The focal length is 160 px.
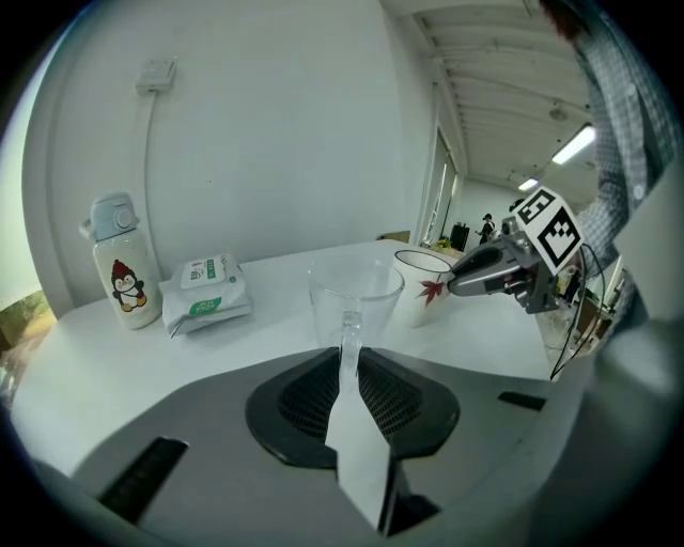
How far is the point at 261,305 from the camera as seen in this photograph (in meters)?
0.24

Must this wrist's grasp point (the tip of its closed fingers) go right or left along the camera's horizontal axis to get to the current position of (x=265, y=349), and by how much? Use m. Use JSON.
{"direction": "left", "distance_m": 0.098}

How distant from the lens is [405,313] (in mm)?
208

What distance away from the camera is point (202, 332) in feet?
0.54

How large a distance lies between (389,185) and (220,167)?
35.25 inches

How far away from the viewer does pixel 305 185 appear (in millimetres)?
522

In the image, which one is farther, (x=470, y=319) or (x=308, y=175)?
(x=308, y=175)

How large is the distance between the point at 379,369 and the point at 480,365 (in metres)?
0.18

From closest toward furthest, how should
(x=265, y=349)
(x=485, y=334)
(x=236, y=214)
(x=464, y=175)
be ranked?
(x=265, y=349)
(x=485, y=334)
(x=236, y=214)
(x=464, y=175)

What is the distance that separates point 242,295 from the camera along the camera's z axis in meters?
0.18

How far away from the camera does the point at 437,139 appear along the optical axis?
1695 mm

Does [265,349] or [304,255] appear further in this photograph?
[304,255]

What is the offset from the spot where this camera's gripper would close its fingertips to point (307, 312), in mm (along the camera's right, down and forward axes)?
(-63, 6, 126)

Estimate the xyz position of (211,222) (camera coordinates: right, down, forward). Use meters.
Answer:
(-0.358, -0.136, 0.353)

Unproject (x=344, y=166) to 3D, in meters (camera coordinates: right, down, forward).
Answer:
(0.005, -0.457, 0.613)

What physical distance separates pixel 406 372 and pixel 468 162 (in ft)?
15.24

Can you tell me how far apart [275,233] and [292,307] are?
1.180 ft

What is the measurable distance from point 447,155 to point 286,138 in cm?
321.4

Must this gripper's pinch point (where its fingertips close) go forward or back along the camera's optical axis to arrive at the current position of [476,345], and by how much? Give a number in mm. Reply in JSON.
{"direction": "forward", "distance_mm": 72}

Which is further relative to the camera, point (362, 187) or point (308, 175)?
point (362, 187)

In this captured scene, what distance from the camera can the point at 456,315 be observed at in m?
0.25

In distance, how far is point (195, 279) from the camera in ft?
0.58

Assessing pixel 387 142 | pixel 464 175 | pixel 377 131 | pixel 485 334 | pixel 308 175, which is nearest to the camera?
pixel 485 334

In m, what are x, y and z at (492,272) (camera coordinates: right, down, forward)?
(0.184, 0.000, 0.158)

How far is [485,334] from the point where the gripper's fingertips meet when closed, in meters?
0.24

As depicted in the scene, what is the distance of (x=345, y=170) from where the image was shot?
62.8cm
